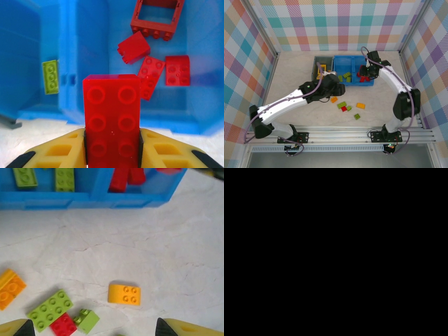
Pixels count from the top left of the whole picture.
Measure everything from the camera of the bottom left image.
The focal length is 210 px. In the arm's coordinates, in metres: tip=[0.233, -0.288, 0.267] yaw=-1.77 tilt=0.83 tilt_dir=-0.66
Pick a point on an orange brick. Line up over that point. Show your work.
Orange brick: at (5, 289)
Where the gripper would land: (22, 314)
Offset right in the picture ≈ -0.028 m
Offset up in the picture ≈ 0.034 m
Picture right, in the arm's axes = (cos(yaw), sin(yaw)) = (cos(-1.77), sin(-1.77)) = (-0.198, -0.980)
Picture up, in the arm's axes = (-sin(yaw), cos(yaw)) = (0.980, -0.198)
Move = offset right × picture right + offset up × picture up = -0.028 × (-0.198, -0.980) + 0.034 × (0.980, -0.198) = (0.039, 0.021) m
Target = tip + move = (0.233, -0.288) + (0.039, 0.021) = (0.272, -0.267) m
Distance to move = √(0.039² + 0.021²) = 0.044 m
Lined up before moving (within 0.02 m)? 0.044 ≥ 0.02, so no
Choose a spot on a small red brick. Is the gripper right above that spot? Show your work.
Small red brick: at (63, 327)
Where the gripper would land: (22, 314)
Offset right in the picture ≈ 0.057 m
Offset up in the picture ≈ -0.018 m
Picture right, in the arm's axes = (cos(yaw), sin(yaw)) = (cos(-1.77), sin(-1.77)) = (-0.198, -0.980)
Picture up, in the arm's axes = (-sin(yaw), cos(yaw)) = (0.980, -0.198)
Move = offset right × picture right + offset up × picture up = 0.057 × (-0.198, -0.980) + (-0.018) × (0.980, -0.198) = (-0.029, -0.052) m
Target = tip + move = (0.233, -0.288) + (-0.029, -0.052) = (0.204, -0.340) m
Distance to move = √((-0.029)² + (-0.052)²) = 0.060 m
Lined up (within 0.02 m)? 0.060 ≥ 0.02, so no
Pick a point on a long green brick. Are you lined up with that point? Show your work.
Long green brick: at (50, 310)
Where the gripper would land: (22, 314)
Offset right in the picture ≈ 0.036 m
Offset up in the picture ≈ 0.006 m
Picture right, in the arm's axes = (cos(yaw), sin(yaw)) = (cos(-1.77), sin(-1.77)) = (-0.198, -0.980)
Picture up, in the arm's axes = (-sin(yaw), cos(yaw)) = (0.980, -0.198)
Move = offset right × picture right + offset up × picture up = 0.036 × (-0.198, -0.980) + 0.006 × (0.980, -0.198) = (-0.001, -0.036) m
Target = tip + move = (0.233, -0.288) + (-0.001, -0.036) = (0.232, -0.324) m
Distance to move = √((-0.001)² + (-0.036)²) = 0.036 m
Lined up (within 0.02 m)? 0.036 ≥ 0.02, so no
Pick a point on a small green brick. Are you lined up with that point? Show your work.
Small green brick: at (86, 320)
Where the gripper would land: (22, 314)
Offset right in the picture ≈ 0.088 m
Offset up in the picture ≈ -0.009 m
Picture right, in the arm's axes = (cos(yaw), sin(yaw)) = (cos(-1.77), sin(-1.77)) = (-0.198, -0.980)
Picture up, in the arm's axes = (-sin(yaw), cos(yaw)) = (0.980, -0.198)
Move = offset right × picture right + offset up × picture up = 0.088 × (-0.198, -0.980) + (-0.009) × (0.980, -0.198) = (-0.026, -0.084) m
Target = tip + move = (0.233, -0.288) + (-0.026, -0.084) = (0.207, -0.372) m
Distance to move = √((-0.026)² + (-0.084)²) = 0.088 m
Lined up (within 0.02 m)? 0.088 ≥ 0.02, so no
